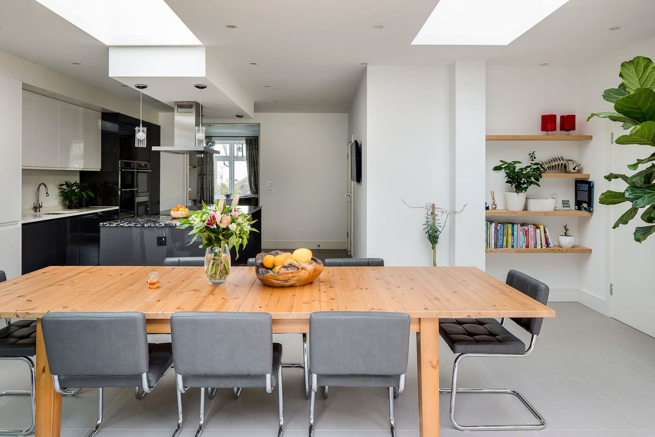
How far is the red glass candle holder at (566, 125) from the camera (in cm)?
473.8
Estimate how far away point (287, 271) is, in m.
2.414
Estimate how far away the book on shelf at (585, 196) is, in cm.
482.8
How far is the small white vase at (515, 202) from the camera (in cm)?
475.4
